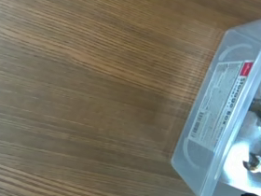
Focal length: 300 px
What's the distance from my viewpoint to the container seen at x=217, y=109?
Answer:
10.9in.
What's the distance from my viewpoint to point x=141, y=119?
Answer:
12.7in.
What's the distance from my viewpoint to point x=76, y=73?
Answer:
11.8in.
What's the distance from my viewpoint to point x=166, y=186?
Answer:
13.4in.
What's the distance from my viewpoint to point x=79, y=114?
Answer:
12.1in.
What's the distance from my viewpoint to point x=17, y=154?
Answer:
11.6in.
